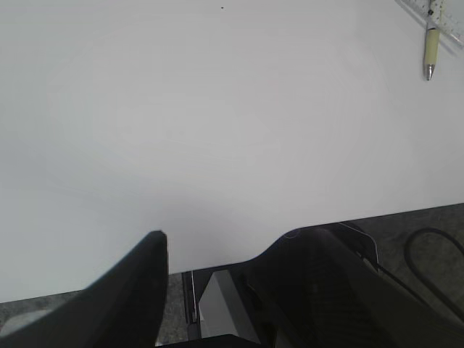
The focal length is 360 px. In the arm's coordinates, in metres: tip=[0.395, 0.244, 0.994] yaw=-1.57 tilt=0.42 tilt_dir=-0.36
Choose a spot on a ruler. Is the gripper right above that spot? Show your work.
Ruler: pixel (445, 16)
Spot straight below the gripper: (198, 199)
Gap right in the picture ≈ 0.259 m
Gap up in the picture ≈ 0.196 m
Picture right, in the arm's axes = (cos(yaw), sin(yaw)) = (cos(-1.57), sin(-1.57)) = (0.001, -1.000)
Picture up, in the arm's axes = (-sin(yaw), cos(yaw)) = (1.000, 0.001)
Move = gap right × picture right + gap up × picture up = 0.259 × (0.001, -1.000) + 0.196 × (1.000, 0.001) = (0.196, -0.259) m
New position = tip + move = (0.395, 0.244) + (0.196, -0.259) = (0.591, -0.015) m
Distance to move = √(0.196² + (-0.259)²) = 0.325 m
Lined up (within 0.02 m)? 0.325 ≥ 0.02, so no
